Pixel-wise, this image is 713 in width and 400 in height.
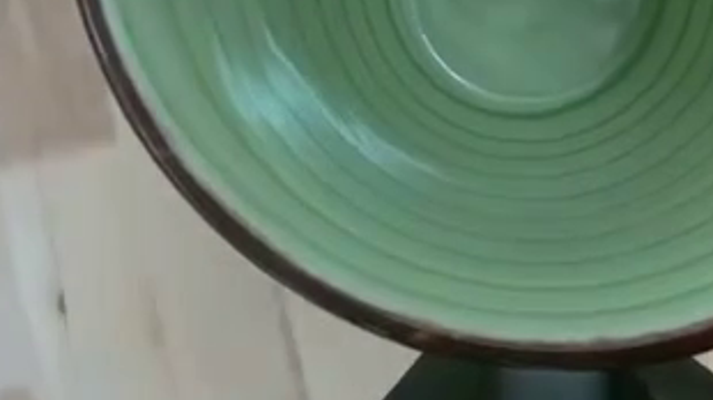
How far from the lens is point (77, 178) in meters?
0.262

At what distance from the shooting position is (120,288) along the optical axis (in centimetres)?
26.0

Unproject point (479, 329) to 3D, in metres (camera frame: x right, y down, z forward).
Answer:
(0.012, 0.012, 0.071)

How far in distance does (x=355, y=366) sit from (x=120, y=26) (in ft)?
0.606

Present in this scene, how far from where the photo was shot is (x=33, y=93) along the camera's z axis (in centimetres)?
26.4

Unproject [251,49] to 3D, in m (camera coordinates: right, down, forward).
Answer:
(-0.012, -0.018, 0.090)

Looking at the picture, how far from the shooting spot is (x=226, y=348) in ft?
0.829

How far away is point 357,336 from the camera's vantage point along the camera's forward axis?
243mm

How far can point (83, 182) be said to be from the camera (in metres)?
0.261

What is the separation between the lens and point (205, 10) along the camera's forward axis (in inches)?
3.36

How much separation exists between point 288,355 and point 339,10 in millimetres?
163

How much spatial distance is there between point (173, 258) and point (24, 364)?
6.6 cm

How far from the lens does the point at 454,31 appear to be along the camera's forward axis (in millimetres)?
120

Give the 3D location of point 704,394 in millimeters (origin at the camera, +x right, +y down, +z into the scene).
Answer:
(36, 20, 73)

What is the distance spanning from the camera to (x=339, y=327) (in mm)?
244
